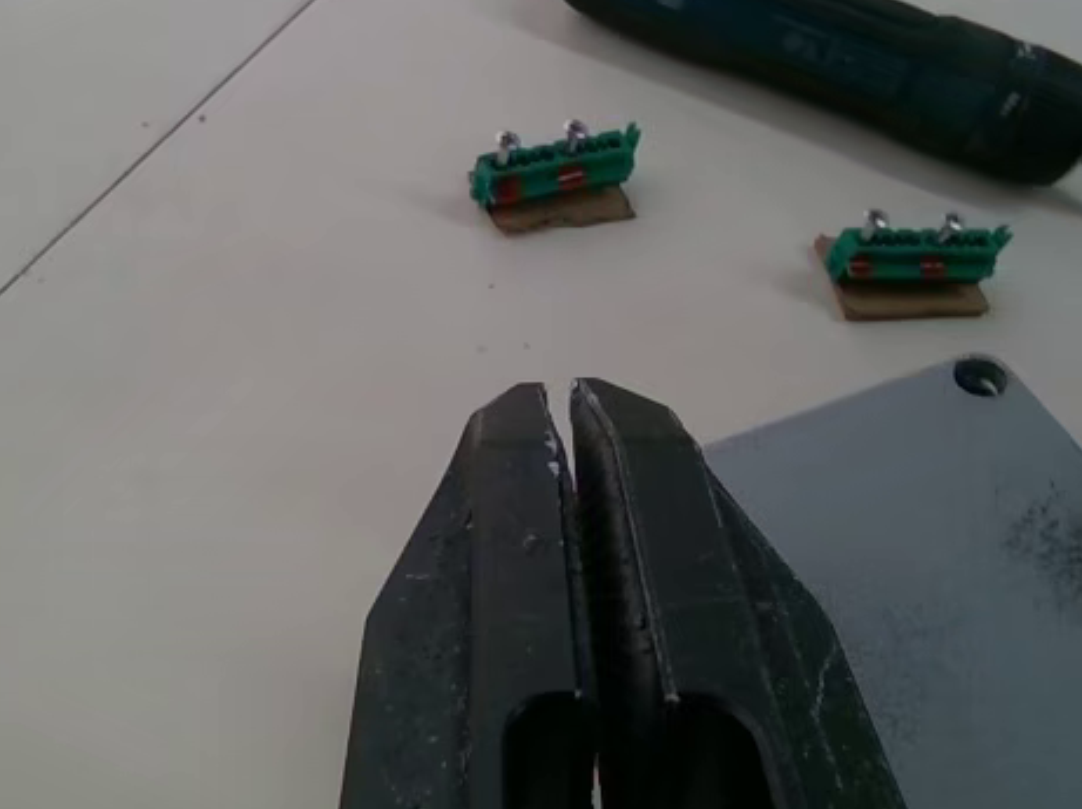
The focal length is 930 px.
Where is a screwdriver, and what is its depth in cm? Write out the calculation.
Position in the image: (822, 8)
Endpoints: (872, 127), (915, 8)
Size in pixels = √((915 − 872)² + (127 − 8)²) = 127 px
Physical size ≈ 3.5 cm
Depth = focal length × physical size / size in pixels = 930 × 3.5 / 127 = 25.6 cm
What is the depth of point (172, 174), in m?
0.24
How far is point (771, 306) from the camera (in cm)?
24.0
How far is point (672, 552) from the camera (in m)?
0.07
